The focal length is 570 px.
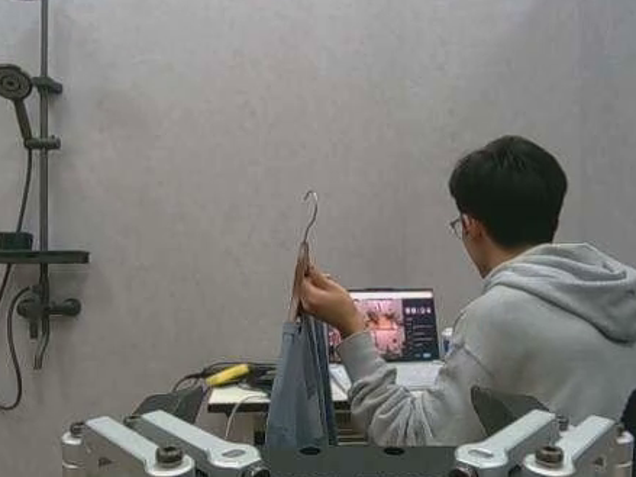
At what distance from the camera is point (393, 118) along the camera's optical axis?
1.95 metres

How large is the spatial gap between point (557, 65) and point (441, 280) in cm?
84.5

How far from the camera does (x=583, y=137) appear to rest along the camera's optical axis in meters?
1.97

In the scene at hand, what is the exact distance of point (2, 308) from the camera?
1.81m

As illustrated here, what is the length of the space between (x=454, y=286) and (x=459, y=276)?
0.131ft

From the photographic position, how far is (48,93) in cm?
184.8

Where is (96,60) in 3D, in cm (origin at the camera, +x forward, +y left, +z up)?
(188.2, 72.4, 58.2)

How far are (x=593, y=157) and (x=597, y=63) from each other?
0.31 metres

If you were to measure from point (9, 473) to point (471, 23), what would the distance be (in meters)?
2.14

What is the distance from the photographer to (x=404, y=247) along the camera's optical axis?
193.2 cm

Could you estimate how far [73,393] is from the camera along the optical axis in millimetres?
1822

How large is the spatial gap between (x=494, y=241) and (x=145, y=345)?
49.40 inches

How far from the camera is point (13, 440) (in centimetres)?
180.0

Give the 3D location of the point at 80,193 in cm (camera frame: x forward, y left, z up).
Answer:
(185.7, 77.3, 14.5)

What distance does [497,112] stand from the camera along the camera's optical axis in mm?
1978

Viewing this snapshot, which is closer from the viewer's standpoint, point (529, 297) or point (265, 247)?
point (529, 297)

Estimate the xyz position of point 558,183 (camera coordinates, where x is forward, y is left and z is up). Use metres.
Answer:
(0.994, -0.417, 0.094)

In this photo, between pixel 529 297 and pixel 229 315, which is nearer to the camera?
pixel 529 297

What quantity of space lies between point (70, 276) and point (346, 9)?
1.27m

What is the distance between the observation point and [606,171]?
184.3 cm
